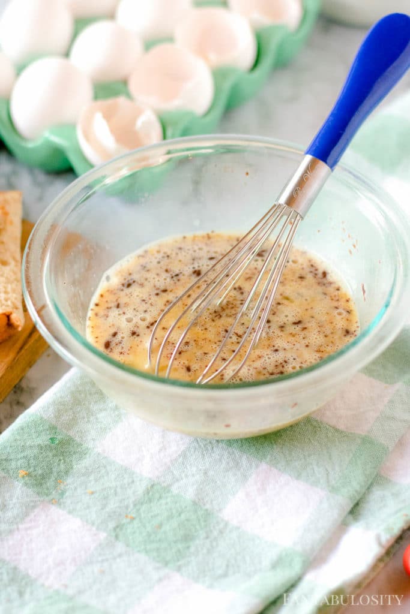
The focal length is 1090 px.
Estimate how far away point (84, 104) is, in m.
0.554
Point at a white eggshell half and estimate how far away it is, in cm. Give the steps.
Location: (172, 80)
Endpoints: (133, 71), (214, 90)
Span in the image = sqrt((214 - 133)**2 + (90 - 71)**2) = 83 px
Real span ~ 4.3 cm
Depth = focal length * real span / span in the image = 1090 * 4.3 / 83 = 56.5 cm
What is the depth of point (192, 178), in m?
0.487
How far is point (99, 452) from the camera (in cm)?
42.5
